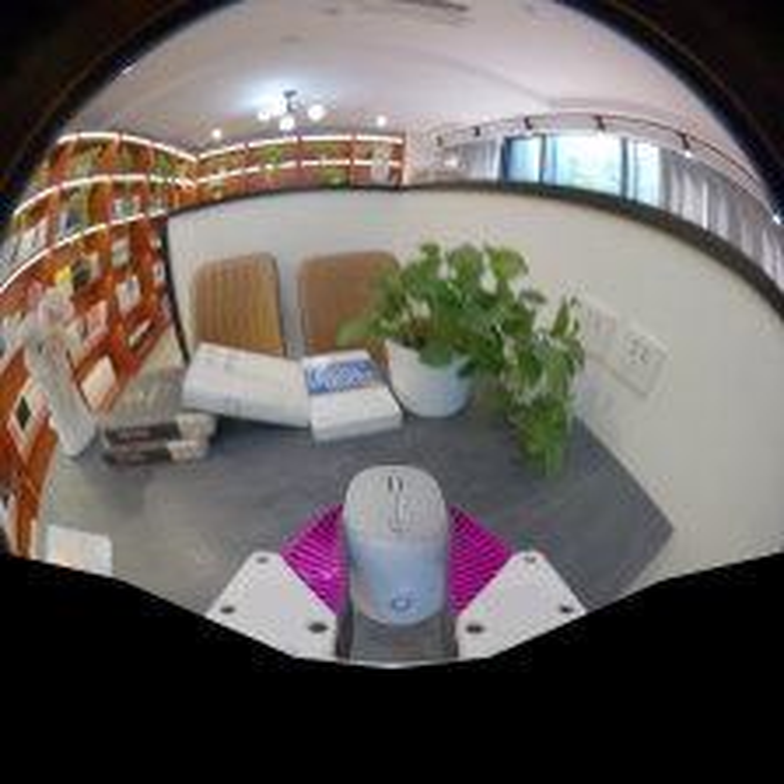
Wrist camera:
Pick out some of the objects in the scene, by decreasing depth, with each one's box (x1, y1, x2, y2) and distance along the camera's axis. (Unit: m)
green potted plant: [322, 168, 346, 186]; 3.555 m
green potted plant: [315, 144, 332, 164]; 3.272 m
green potted plant: [259, 147, 284, 189]; 3.090 m
gray curtain: [441, 140, 500, 178]; 3.085 m
green potted plant: [206, 154, 231, 200]; 2.871 m
brown chair: [189, 252, 284, 357]; 1.116 m
brown chair: [298, 252, 399, 368]; 1.008 m
blue and white book: [301, 350, 402, 441]; 0.513 m
white wall socket: [578, 301, 616, 360]; 0.455 m
black book: [98, 368, 217, 448]; 0.392 m
white wall socket: [612, 326, 665, 396]; 0.374 m
green potted plant: [340, 245, 584, 480]; 0.331 m

